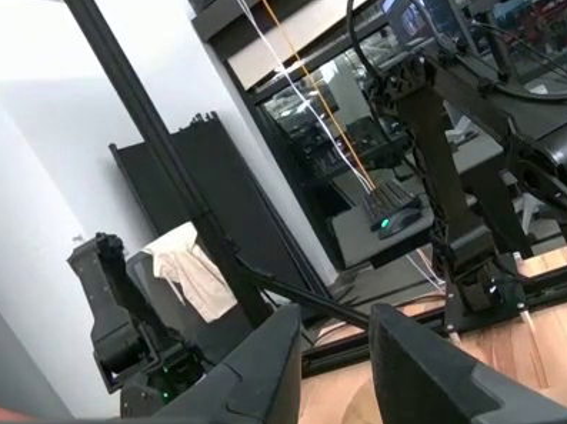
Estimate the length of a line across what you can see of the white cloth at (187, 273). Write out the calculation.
True size ≈ 43.7 cm
Edges: (164, 234), (214, 319)
Size in pixels = sqrt((214 - 164)^2 + (319 - 234)^2) = 99 px
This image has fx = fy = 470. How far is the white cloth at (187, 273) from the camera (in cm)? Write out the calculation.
Distance from the camera = focal length * true size / size in pixels = 470 * 43.7 / 99 = 207.5 cm
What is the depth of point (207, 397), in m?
0.064
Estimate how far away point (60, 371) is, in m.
3.511
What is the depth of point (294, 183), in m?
3.729
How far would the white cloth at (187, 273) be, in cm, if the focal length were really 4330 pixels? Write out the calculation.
Distance from the camera = focal length * true size / size in pixels = 4330 * 43.7 / 99 = 1911.3 cm
